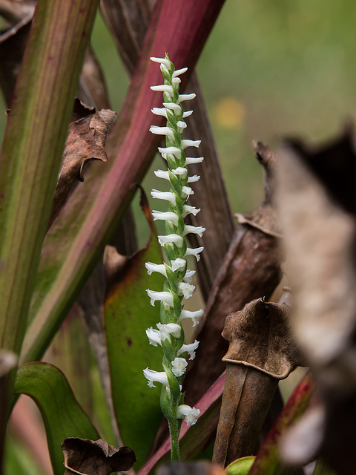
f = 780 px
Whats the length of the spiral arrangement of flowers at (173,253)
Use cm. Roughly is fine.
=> 11 cm
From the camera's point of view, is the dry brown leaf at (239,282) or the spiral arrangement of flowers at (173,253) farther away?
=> the dry brown leaf
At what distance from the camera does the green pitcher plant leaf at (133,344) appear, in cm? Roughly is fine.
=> 28 cm
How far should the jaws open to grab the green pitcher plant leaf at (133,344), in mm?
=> 18 mm
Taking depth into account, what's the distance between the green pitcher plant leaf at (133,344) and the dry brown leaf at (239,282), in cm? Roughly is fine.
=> 4 cm
